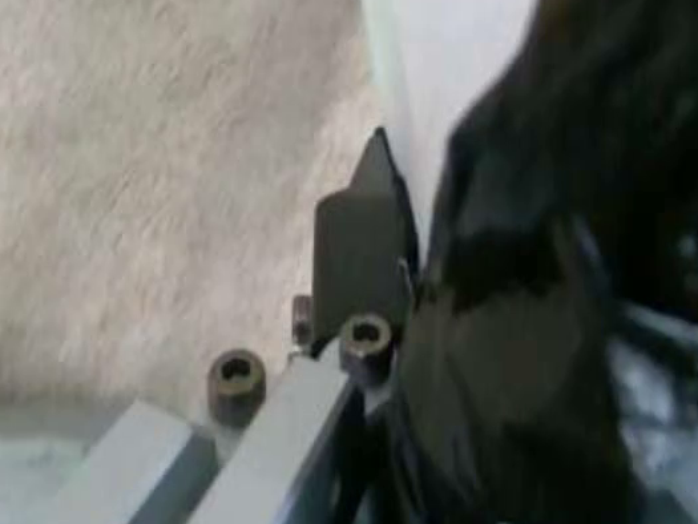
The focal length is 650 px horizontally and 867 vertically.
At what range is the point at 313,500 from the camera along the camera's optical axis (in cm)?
7.8

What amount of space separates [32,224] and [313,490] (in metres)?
0.327

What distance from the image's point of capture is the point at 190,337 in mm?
429

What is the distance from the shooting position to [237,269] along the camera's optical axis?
0.437 meters

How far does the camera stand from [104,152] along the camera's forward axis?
0.365 meters

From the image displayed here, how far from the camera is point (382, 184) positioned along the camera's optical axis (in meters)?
0.128

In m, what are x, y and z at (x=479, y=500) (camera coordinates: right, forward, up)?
(0.014, 0.071, -0.019)

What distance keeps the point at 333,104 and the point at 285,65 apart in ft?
0.147

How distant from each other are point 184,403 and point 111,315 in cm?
7.1

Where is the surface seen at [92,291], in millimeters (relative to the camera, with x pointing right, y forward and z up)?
(-151, 384, -13)

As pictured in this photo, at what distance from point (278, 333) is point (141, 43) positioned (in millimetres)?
183

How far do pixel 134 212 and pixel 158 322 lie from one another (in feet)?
0.192

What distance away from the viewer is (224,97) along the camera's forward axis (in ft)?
1.302

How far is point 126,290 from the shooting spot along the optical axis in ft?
1.297

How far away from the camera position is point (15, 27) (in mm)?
322

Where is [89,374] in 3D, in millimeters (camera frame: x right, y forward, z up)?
(-156, 396, -50)

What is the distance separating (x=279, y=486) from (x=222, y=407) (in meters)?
0.024

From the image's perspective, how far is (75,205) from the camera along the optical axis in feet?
1.197
